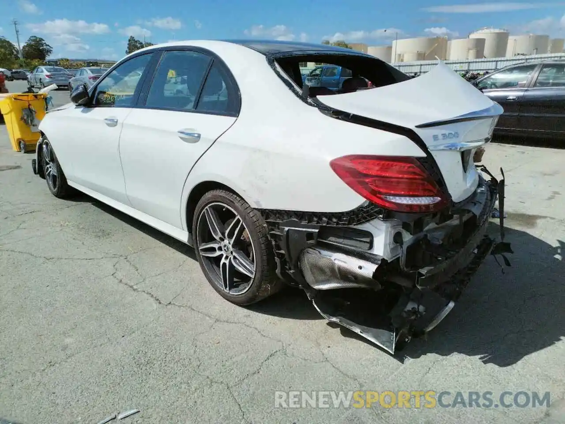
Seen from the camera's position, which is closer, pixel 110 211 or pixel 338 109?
pixel 338 109

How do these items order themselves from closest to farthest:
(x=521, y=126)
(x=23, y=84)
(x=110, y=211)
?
(x=110, y=211) < (x=521, y=126) < (x=23, y=84)

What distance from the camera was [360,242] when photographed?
2242 mm

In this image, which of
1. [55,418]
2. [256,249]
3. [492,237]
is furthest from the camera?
[492,237]

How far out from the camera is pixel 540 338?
2.69 meters

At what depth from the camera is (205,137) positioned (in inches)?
113

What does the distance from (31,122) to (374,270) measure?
8326mm

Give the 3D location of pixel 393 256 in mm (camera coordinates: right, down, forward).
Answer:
(564, 226, 2205)

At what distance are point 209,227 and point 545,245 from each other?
3.09 meters

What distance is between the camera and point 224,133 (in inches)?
109

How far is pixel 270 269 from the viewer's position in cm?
269

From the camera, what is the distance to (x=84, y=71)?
23.8 meters

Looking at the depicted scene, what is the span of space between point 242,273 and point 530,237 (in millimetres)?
2885

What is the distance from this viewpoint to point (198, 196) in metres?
3.15

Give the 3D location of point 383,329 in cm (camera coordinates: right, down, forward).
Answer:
(58, 68, 249)

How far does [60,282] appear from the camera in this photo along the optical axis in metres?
3.38

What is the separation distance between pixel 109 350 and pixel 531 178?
6105mm

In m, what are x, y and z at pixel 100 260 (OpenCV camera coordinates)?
(-1.58, 0.42, 3.77)

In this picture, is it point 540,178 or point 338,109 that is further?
point 540,178

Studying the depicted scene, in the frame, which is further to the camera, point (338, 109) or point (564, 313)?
point (564, 313)

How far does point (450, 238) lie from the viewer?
2.54 metres

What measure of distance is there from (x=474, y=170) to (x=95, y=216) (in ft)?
12.8

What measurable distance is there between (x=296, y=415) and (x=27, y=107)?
8196mm
